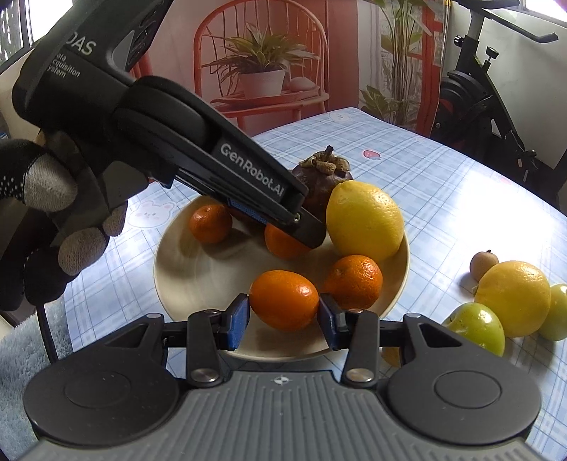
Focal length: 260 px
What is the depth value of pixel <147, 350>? ~6.3 centimeters.
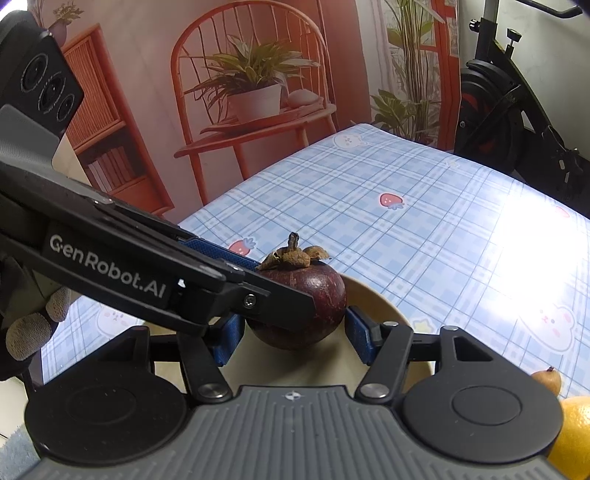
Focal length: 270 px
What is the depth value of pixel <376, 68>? ~61.2 centimeters.
